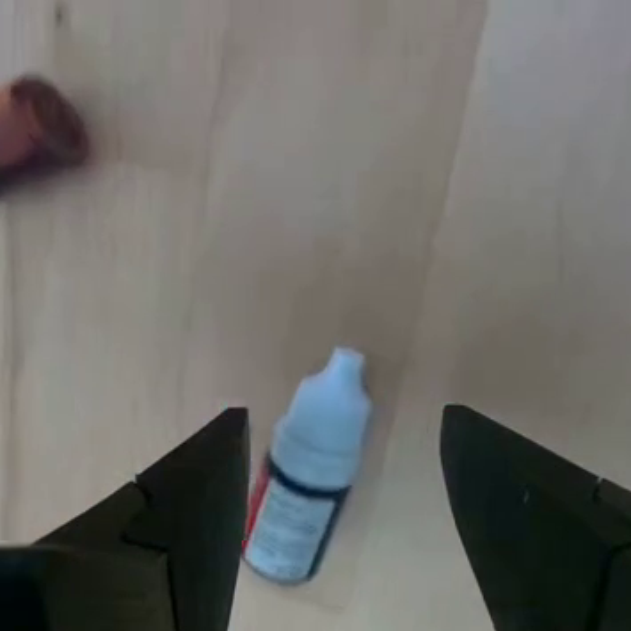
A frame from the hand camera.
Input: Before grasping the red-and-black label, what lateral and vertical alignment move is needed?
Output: Left: 7 mm and down: 12 mm
